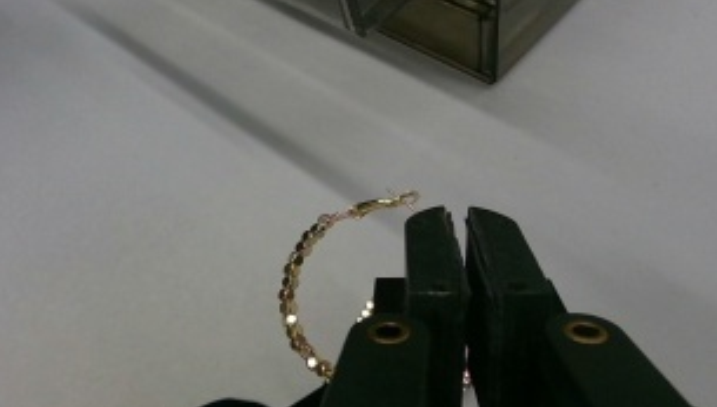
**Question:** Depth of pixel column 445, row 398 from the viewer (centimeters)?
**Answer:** The camera is 8 centimeters from pixel column 445, row 398.

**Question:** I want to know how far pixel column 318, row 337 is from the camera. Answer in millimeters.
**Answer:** It's roughly 171 millimeters from the lens.

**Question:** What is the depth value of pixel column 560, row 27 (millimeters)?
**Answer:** I'd say 235 millimeters.

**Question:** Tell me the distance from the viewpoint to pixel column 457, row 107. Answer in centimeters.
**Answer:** I'd say 22 centimeters.

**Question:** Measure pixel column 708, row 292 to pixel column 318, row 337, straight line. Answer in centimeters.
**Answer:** It comes to 13 centimeters.

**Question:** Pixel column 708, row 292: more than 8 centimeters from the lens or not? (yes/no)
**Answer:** Yes

